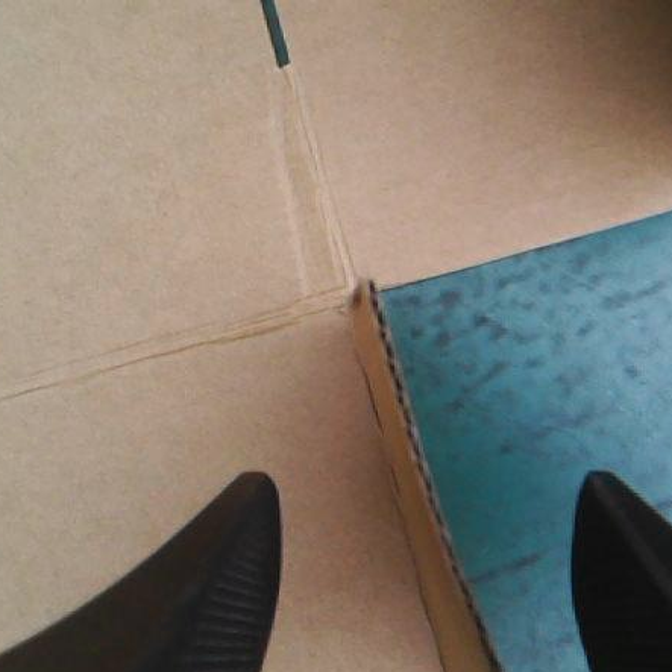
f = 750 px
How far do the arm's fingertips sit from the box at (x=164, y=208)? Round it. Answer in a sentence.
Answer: Distance from the claw tips to the box at (x=164, y=208) is estimated at 11 centimetres.
